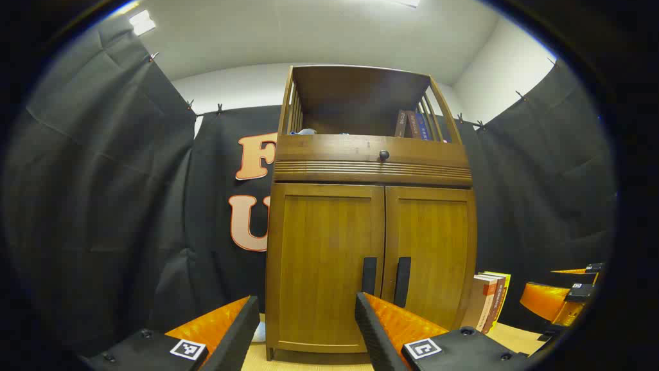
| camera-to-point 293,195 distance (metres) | 0.51 |
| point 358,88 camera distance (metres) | 0.84 |
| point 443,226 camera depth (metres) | 0.50 |
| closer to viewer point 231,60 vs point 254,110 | point 254,110 |
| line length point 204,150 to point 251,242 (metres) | 0.70 |
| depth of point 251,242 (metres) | 0.92 |
